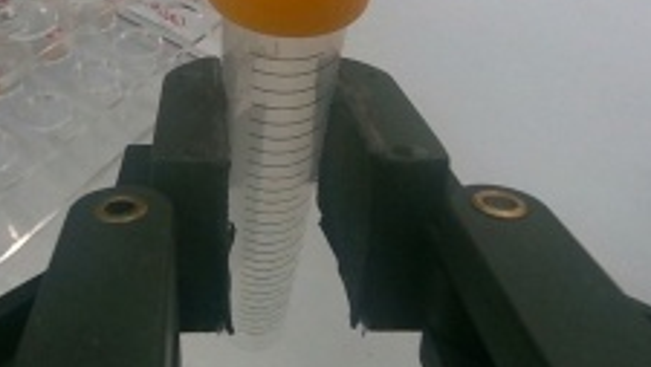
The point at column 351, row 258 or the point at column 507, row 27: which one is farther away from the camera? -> point at column 507, row 27
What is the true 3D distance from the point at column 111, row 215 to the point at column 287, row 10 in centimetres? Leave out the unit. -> 3.0
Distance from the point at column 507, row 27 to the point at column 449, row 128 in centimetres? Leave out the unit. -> 8.8
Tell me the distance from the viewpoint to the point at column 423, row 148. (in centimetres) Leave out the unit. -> 7.9
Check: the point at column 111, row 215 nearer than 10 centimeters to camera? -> Yes.
